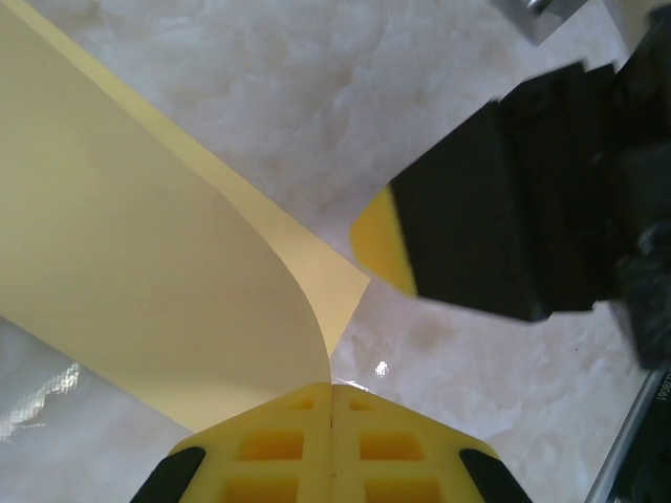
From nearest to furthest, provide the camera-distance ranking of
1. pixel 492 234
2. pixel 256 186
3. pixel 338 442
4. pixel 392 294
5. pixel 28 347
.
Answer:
pixel 338 442, pixel 492 234, pixel 28 347, pixel 256 186, pixel 392 294

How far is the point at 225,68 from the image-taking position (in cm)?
18.9

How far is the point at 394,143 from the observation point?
22.6cm

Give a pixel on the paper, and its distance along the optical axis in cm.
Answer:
(158, 263), 16.2 cm

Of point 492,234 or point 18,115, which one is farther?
point 18,115

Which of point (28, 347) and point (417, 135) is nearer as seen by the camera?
point (28, 347)

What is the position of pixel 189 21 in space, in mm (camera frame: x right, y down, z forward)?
(-63, -105, 184)

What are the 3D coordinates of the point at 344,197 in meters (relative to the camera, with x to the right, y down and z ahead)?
(0.008, -0.029, 0.206)

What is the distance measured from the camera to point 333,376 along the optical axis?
0.190 meters

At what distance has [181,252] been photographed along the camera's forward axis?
167 millimetres

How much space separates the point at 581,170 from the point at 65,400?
17.2cm

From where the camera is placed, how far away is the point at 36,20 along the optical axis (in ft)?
0.514

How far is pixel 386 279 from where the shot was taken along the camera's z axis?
0.124 metres

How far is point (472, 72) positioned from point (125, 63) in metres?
0.204

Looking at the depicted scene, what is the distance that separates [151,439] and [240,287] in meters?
0.066

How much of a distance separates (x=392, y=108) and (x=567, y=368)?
0.196 metres

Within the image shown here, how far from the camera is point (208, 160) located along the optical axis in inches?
7.03

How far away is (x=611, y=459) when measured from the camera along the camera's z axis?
26.7 cm
